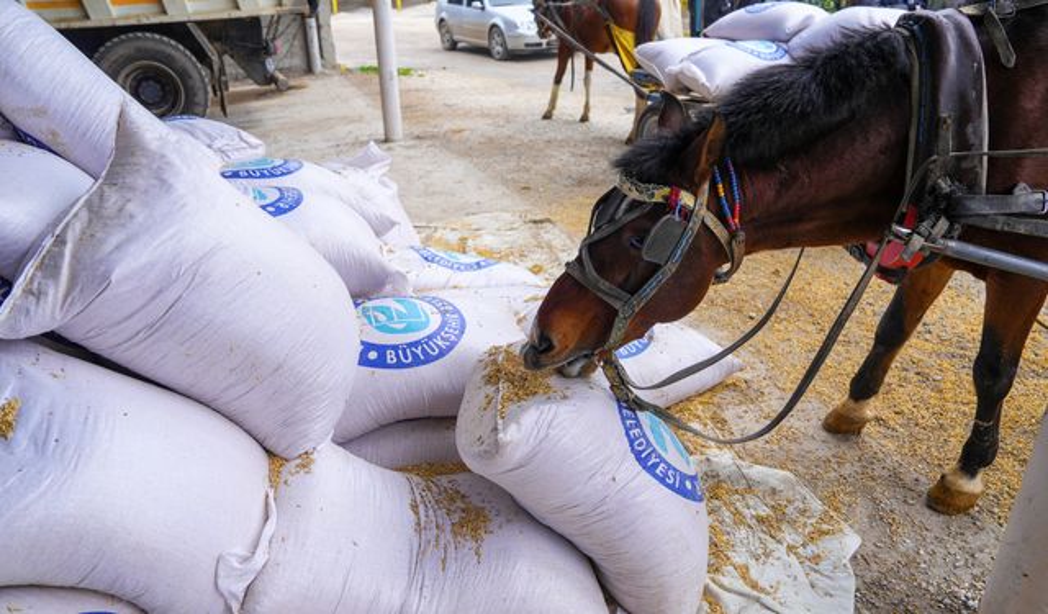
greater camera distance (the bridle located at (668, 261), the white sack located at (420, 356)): The white sack.
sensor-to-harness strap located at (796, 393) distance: 1.64 meters.
